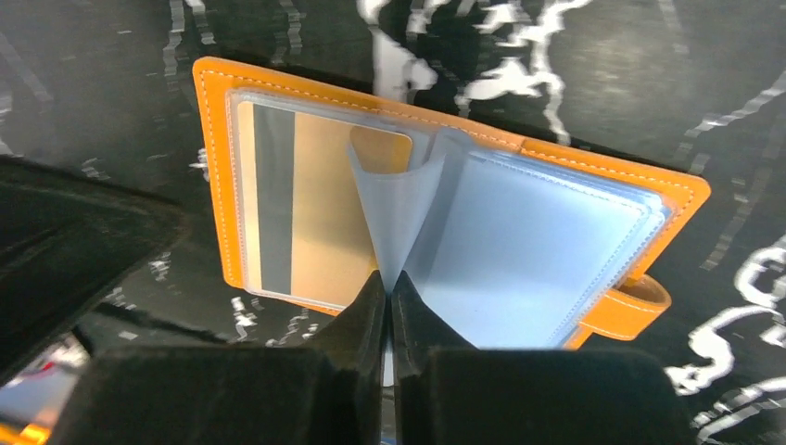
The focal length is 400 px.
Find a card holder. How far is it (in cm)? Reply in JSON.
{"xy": [487, 164], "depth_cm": 12.4}
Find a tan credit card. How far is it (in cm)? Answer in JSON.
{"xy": [310, 263], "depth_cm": 16.5}
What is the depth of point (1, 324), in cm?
10.4
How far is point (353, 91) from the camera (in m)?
0.12
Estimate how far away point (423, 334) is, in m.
0.09
